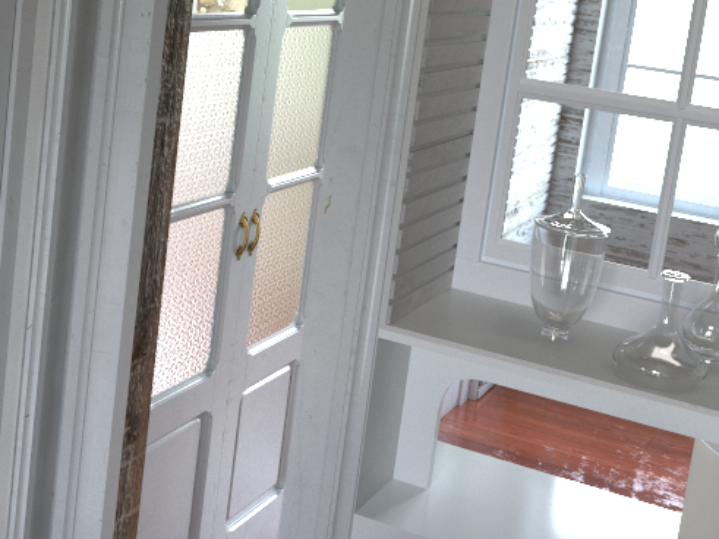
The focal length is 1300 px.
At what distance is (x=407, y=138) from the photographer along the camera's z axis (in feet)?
7.16

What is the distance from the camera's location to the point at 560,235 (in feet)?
7.32

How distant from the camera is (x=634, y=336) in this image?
2.20 metres

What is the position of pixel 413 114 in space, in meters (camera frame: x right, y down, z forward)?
(0.09, -0.26, 2.17)

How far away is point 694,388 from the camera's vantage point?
2152 mm

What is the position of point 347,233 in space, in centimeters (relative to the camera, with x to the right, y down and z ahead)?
(-2, -6, 225)

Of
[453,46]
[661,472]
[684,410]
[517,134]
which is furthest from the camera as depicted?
[661,472]

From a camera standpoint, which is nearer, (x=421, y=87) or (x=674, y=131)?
(x=421, y=87)

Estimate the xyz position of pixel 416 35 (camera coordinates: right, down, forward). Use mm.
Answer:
(95, -386, 2137)

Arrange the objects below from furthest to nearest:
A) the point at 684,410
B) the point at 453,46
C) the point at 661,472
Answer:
the point at 661,472, the point at 453,46, the point at 684,410

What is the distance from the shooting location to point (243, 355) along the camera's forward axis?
342 centimetres

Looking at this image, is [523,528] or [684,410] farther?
[523,528]

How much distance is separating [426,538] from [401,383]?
29 centimetres

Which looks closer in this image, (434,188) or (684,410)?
(684,410)

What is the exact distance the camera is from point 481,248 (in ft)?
8.28

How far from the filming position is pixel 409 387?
248 centimetres

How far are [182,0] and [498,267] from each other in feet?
2.63

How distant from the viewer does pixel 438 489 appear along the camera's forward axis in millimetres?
2508

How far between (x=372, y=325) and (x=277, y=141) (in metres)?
1.20

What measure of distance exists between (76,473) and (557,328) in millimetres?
981

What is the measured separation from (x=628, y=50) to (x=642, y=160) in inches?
7.9

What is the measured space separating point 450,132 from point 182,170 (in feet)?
2.66

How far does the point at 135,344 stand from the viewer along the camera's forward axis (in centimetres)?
264
